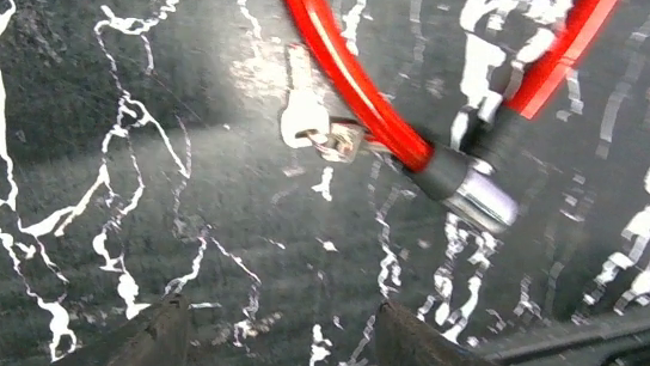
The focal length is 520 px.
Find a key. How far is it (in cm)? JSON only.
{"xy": [305, 122], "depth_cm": 21.5}
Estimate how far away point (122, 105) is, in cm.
19.0
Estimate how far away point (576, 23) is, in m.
0.22
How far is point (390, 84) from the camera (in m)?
0.22
